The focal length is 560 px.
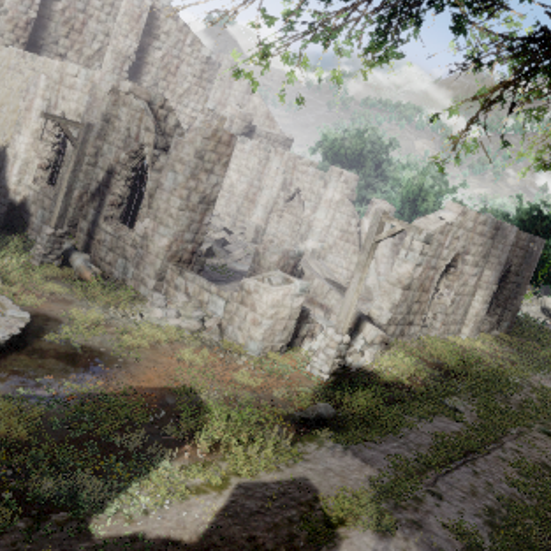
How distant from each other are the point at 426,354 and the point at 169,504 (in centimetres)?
1429

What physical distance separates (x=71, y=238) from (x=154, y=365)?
1049 centimetres

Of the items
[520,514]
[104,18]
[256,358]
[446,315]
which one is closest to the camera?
[520,514]

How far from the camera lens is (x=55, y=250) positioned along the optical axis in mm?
19579

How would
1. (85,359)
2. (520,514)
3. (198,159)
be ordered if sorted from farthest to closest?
(198,159)
(85,359)
(520,514)

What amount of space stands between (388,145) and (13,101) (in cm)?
3347

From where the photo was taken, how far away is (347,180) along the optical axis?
1246 inches

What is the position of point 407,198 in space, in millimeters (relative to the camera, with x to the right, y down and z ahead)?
(9278, -5411, 37916)

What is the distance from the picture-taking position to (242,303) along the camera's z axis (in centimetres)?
1592

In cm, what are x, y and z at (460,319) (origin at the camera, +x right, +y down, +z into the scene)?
(875, 206, 2552)

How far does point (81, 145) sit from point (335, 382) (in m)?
11.0

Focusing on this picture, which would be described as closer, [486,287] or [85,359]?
[85,359]

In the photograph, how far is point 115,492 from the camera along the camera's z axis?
8.51 meters

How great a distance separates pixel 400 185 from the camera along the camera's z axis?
3635 cm

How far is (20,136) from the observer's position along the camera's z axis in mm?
24818

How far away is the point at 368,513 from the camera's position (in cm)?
939

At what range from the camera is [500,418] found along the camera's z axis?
15.5 metres

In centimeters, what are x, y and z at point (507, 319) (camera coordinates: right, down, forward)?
(1283, 243, 2944)

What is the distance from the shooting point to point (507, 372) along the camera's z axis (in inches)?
861

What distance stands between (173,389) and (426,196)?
30911mm

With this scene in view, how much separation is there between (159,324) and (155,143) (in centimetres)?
695

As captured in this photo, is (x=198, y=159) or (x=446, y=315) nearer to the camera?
(x=198, y=159)

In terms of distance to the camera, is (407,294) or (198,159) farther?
(407,294)
